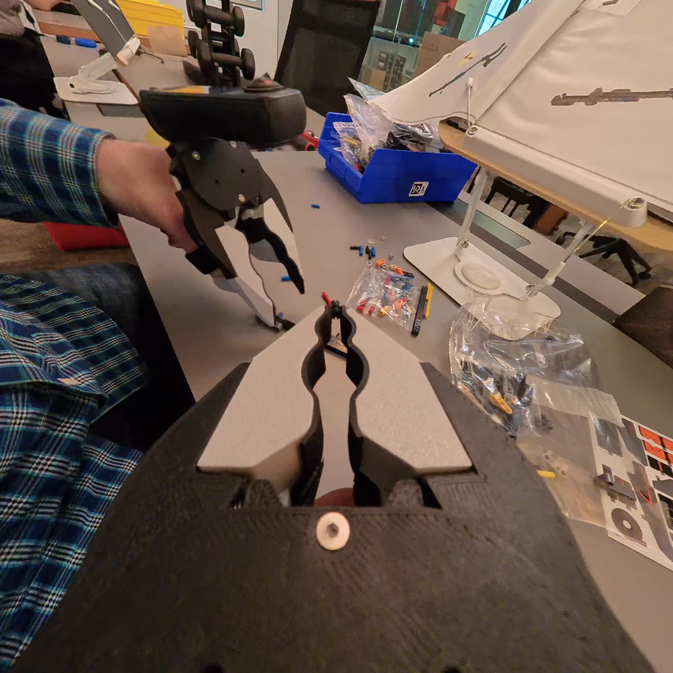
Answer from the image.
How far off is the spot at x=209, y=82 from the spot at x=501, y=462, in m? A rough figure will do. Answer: Looks like 1.36 m.
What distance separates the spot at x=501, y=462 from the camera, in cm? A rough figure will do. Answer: Roughly 7 cm from the viewpoint.
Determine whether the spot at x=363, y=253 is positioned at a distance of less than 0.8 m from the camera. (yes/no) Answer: Yes
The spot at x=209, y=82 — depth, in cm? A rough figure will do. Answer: Around 97 cm.
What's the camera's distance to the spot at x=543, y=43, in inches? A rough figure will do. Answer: That's 13 in.
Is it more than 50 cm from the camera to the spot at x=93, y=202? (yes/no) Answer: No
